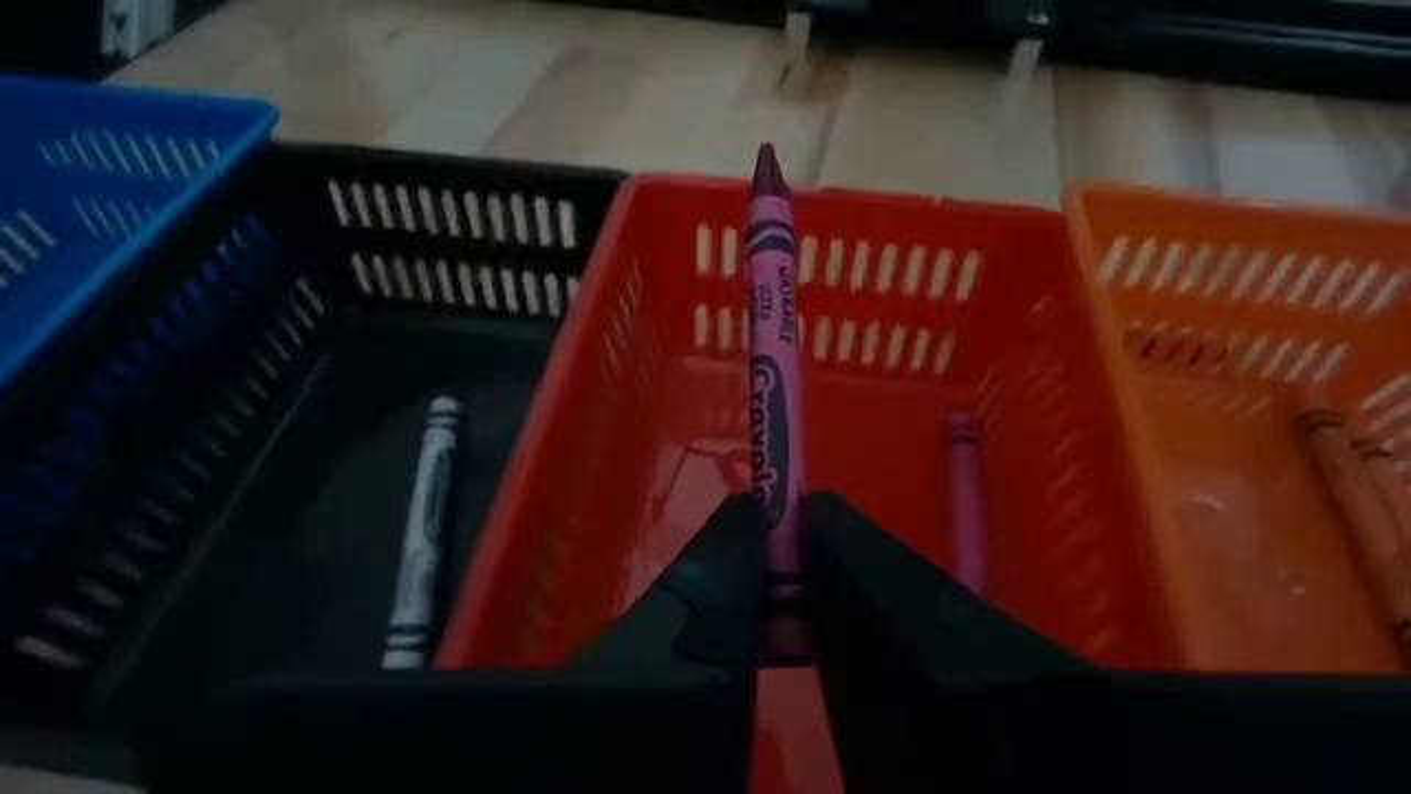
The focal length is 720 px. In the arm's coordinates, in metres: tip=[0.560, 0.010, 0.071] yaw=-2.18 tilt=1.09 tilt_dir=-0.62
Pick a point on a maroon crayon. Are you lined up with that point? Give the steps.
Maroon crayon: pixel (770, 331)
Going straight down, the gripper lands at: (783, 522)
Offset right in the image ≈ -0.002 m
Offset up in the image ≈ 0.024 m
Image right, in the arm's axes = (cos(yaw), sin(yaw)) = (cos(-2.18), sin(-2.18)) = (-0.572, -0.820)
Image up, in the arm's axes = (-sin(yaw), cos(yaw)) = (0.820, -0.572)
Move = offset right × image right + offset up × image up = -0.002 × (-0.572, -0.820) + 0.024 × (0.820, -0.572) = (0.021, -0.012) m
New position = tip + move = (0.560, 0.010) + (0.021, -0.012) = (0.581, -0.002) m
Distance to move = √(0.021² + (-0.012)²) = 0.024 m
Lined up (within 0.02 m)? 0.024 ≥ 0.02, so no
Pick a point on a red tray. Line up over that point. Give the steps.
Red tray: pixel (660, 420)
Going straight down, the gripper lands at: (783, 522)
Offset right in the image ≈ -0.025 m
Offset up in the image ≈ 0.072 m
Image right, in the arm's axes = (cos(yaw), sin(yaw)) = (cos(-2.18), sin(-2.18)) = (-0.572, -0.820)
Image up, in the arm's axes = (-sin(yaw), cos(yaw)) = (0.820, -0.572)
Move = offset right × image right + offset up × image up = -0.025 × (-0.572, -0.820) + 0.072 × (0.820, -0.572) = (0.073, -0.021) m
New position = tip + move = (0.560, 0.010) + (0.073, -0.021) = (0.633, -0.011) m
Distance to move = √(0.073² + (-0.021)²) = 0.076 m
Lined up before moving (within 0.02 m)? 0.076 ≥ 0.02, so no
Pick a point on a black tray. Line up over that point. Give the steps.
Black tray: pixel (289, 442)
Going straight down, the gripper lands at: (783, 522)
Offset right in the image ≈ -0.128 m
Offset up in the image ≈ 0.065 m
Image right, in the arm's axes = (cos(yaw), sin(yaw)) = (cos(-2.18), sin(-2.18)) = (-0.572, -0.820)
Image up, in the arm's axes = (-sin(yaw), cos(yaw)) = (0.820, -0.572)
Move = offset right × image right + offset up × image up = -0.128 × (-0.572, -0.820) + 0.065 × (0.820, -0.572) = (0.127, 0.068) m
New position = tip + move = (0.560, 0.010) + (0.127, 0.068) = (0.687, 0.078) m
Distance to move = √(0.127² + 0.068²) = 0.144 m
Lined up before moving (within 0.02 m)? 0.144 ≥ 0.02, so no
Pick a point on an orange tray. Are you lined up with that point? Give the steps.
Orange tray: pixel (1235, 420)
Going straight down, the gripper lands at: (783, 522)
Offset right in the image ≈ 0.141 m
Offset up in the image ≈ 0.074 m
Image right, in the arm's axes = (cos(yaw), sin(yaw)) = (cos(-2.18), sin(-2.18)) = (-0.572, -0.820)
Image up, in the arm's axes = (-sin(yaw), cos(yaw)) = (0.820, -0.572)
Move = offset right × image right + offset up × image up = 0.141 × (-0.572, -0.820) + 0.074 × (0.820, -0.572) = (-0.020, -0.158) m
New position = tip + move = (0.560, 0.010) + (-0.020, -0.158) = (0.540, -0.148) m
Distance to move = √((-0.020)² + (-0.158)²) = 0.159 m
Lined up (within 0.02 m)? 0.159 ≥ 0.02, so no
